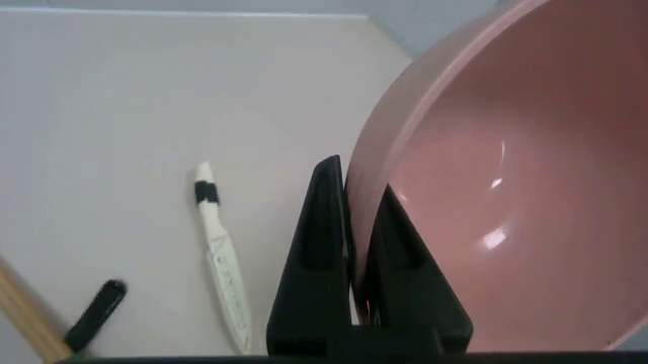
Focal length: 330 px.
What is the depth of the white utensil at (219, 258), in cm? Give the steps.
Actual size ≈ 2.6 cm
Endpoints: (207, 262), (236, 255)
Apparent size = √((236 - 207)² + (262 - 255)²) = 30 px
Depth = focal length × actual size / apparent size = 330 × 2.6 / 30 = 28.6 cm
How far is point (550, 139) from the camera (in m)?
0.145
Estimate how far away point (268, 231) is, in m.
0.356
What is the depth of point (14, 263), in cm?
25.3
